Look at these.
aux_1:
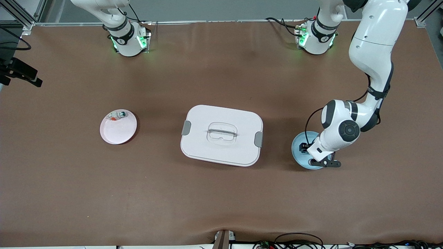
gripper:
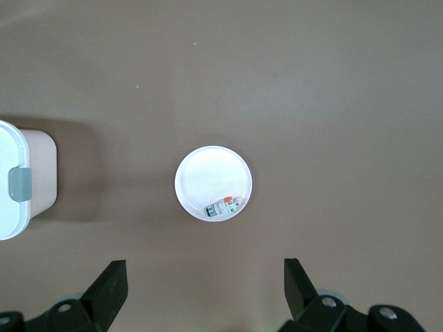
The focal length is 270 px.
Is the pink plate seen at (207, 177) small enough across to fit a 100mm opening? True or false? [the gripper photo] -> False
